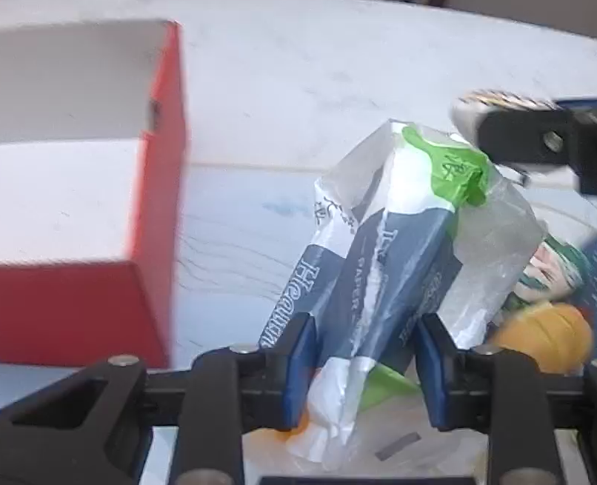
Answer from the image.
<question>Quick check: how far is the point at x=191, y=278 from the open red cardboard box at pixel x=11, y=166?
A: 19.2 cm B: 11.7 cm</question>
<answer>A</answer>
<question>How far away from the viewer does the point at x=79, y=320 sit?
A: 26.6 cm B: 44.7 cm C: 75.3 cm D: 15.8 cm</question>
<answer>A</answer>
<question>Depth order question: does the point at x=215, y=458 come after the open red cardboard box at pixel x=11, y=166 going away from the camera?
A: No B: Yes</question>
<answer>A</answer>
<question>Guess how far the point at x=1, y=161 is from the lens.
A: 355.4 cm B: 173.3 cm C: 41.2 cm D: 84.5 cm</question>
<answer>C</answer>
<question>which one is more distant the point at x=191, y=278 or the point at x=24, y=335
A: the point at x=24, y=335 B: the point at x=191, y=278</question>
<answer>B</answer>
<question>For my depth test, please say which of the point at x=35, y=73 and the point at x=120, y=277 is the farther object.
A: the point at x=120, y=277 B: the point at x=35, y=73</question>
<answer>B</answer>
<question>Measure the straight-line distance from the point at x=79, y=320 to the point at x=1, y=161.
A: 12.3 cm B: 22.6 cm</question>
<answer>B</answer>
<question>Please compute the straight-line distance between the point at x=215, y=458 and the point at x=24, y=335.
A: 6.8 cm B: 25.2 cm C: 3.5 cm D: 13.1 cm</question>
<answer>B</answer>
